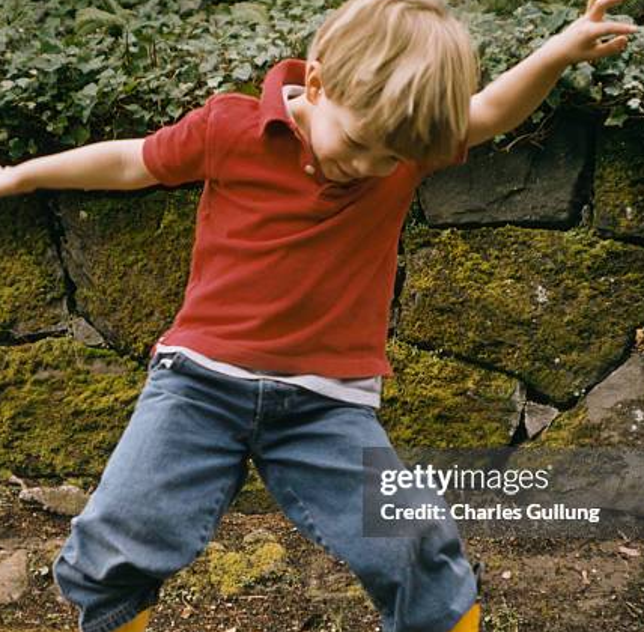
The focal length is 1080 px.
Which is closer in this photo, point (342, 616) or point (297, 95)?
point (297, 95)

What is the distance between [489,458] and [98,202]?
1.64 m

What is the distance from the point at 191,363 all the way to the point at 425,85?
727 mm

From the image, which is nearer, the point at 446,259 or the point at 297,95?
the point at 297,95

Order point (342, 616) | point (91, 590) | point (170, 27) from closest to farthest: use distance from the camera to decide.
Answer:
point (91, 590) → point (342, 616) → point (170, 27)

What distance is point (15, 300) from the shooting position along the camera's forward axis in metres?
3.88

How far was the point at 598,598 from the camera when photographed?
10.9 ft

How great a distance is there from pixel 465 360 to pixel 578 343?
0.38m

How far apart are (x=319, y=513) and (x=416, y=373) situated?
60.6 inches

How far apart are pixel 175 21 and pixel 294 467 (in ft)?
8.16

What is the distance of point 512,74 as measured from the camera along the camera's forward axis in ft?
7.53

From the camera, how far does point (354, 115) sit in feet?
6.68

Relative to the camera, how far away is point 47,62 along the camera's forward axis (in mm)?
3682

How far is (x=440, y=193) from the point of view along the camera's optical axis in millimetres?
3687

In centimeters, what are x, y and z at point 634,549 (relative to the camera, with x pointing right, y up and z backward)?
(102, -76, -354)

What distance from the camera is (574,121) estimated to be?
3.60 metres

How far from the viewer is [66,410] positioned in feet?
12.6

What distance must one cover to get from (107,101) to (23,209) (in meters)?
0.53

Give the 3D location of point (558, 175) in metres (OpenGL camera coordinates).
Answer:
(0.79, 0.47, -3.62)

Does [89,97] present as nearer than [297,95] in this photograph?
No

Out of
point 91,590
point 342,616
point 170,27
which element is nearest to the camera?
point 91,590

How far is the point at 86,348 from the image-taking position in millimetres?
3849

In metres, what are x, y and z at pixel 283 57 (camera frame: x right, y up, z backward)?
(-0.13, 0.88, -3.68)
